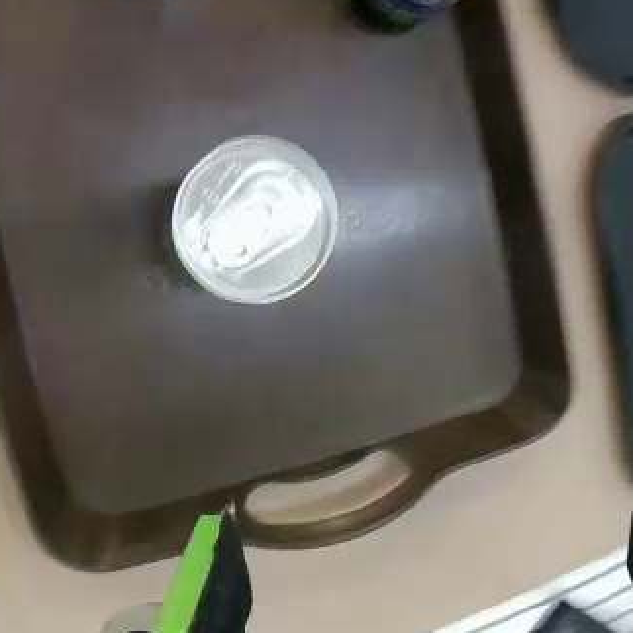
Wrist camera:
Depth of the can from the viewer? Tell me briefly.
In camera coordinates, the can has a depth of 22.0cm.
To grasp the can, what opening width is needed? Tell me briefly.
A grasp on the can requires a jaw opening of about 5.4cm.
